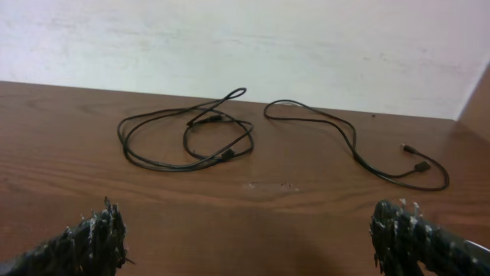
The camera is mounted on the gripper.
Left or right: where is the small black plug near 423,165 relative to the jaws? Right.
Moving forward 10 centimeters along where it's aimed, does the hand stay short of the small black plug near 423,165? Yep.
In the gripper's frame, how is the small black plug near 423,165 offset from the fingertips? 29.4 centimeters to the right, 14.0 centimeters down, 27.8 centimeters forward.
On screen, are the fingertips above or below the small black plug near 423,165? Below.
